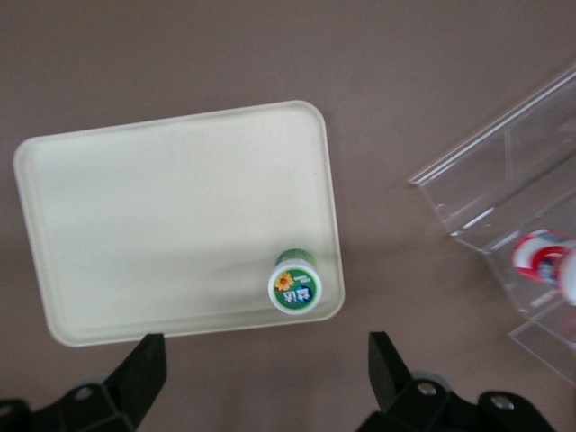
### Longest visible extent of the tray?
Around 39.6 centimeters long.

### Would you mind estimating how wide the tray is?
Around 27.6 centimeters, I'd say.

### quick check: the green gum or the tray closer to cam?
It's the green gum.

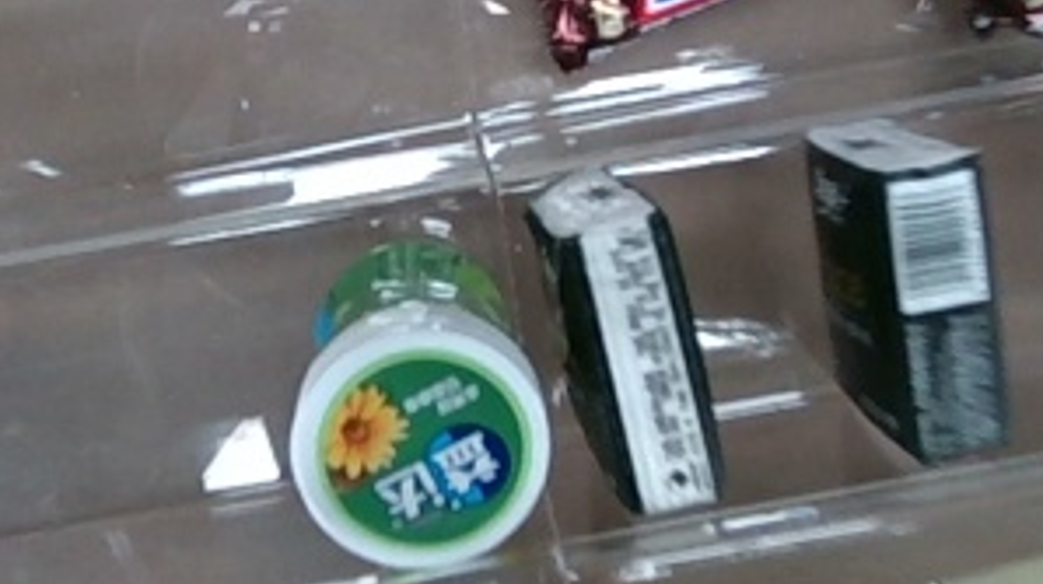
### Would you mind estimating how wide the green label is?
Around 4.4 centimeters, I'd say.

